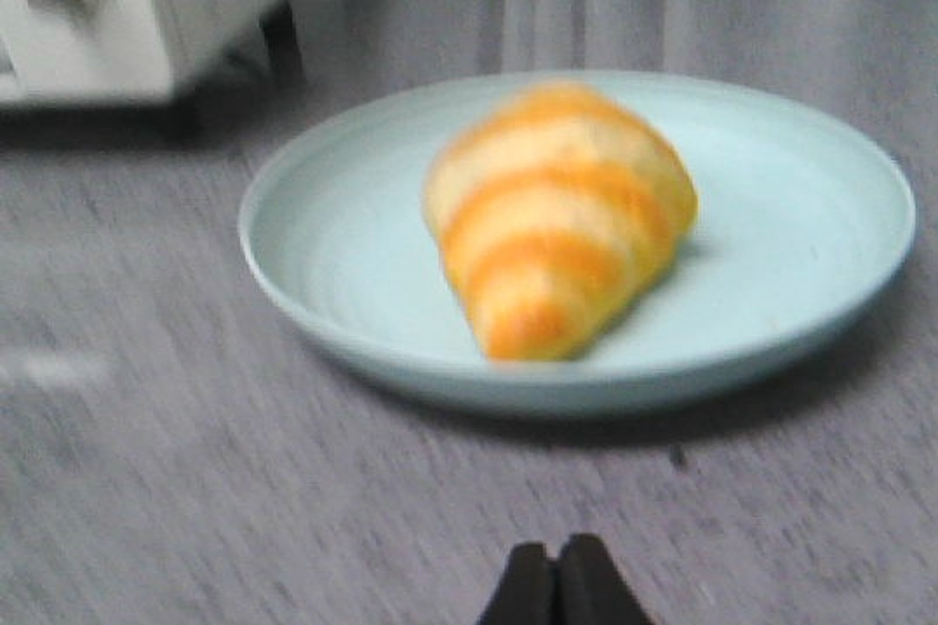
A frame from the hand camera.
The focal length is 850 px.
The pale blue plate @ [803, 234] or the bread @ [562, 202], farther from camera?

the pale blue plate

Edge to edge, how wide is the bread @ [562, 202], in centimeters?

7.8 centimeters

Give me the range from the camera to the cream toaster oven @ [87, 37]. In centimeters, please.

32.6 centimeters

